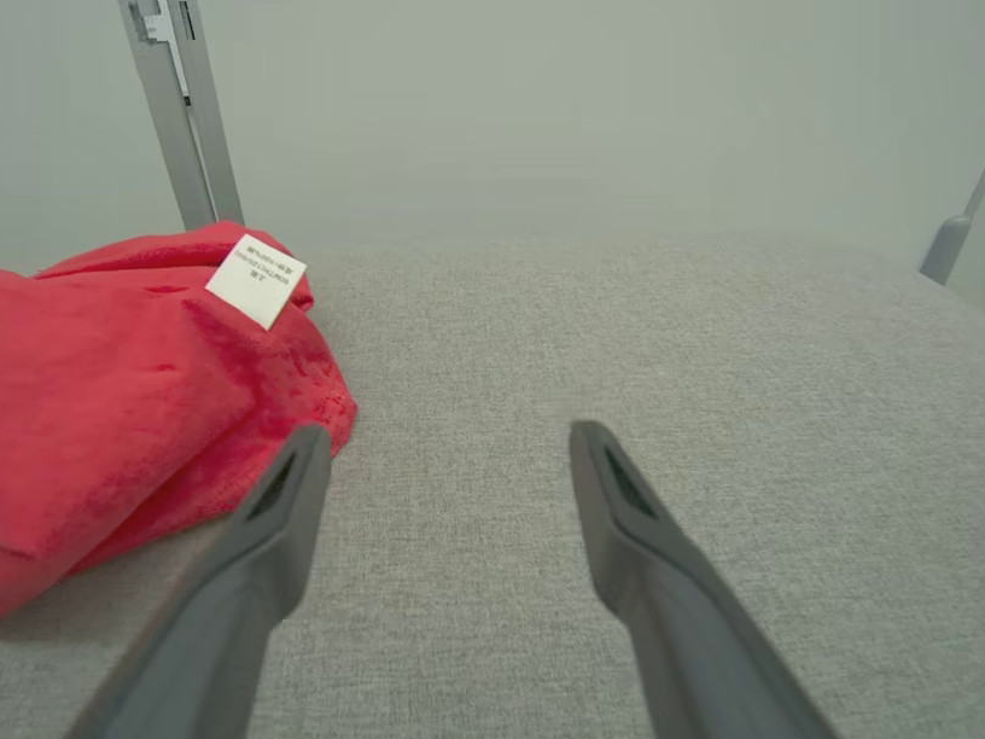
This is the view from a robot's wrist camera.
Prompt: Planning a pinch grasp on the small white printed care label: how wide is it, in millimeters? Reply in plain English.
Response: I'd say 26 millimeters.

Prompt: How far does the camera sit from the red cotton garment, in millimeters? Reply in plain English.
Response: 168 millimeters, roughly.

